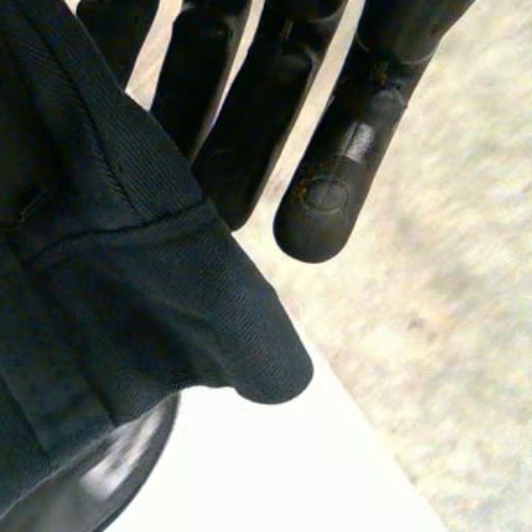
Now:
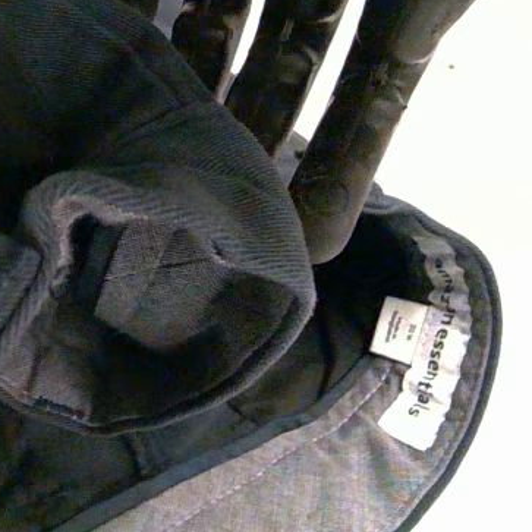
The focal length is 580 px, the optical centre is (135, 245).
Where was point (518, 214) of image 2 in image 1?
[306, 324]
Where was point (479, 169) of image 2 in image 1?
[284, 278]
